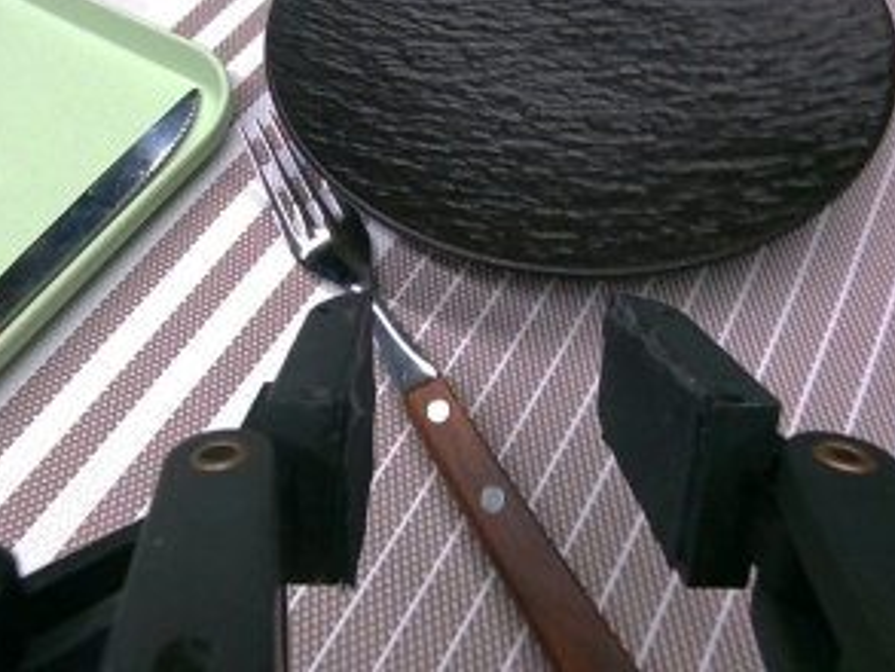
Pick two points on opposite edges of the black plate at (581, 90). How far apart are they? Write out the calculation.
True size ≈ 18.8 cm
Edge pixels: (279, 108), (890, 108)
Size in the image = 890 - 279 = 611 px
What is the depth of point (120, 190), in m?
0.219
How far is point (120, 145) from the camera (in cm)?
23.4
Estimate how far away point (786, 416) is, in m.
0.181
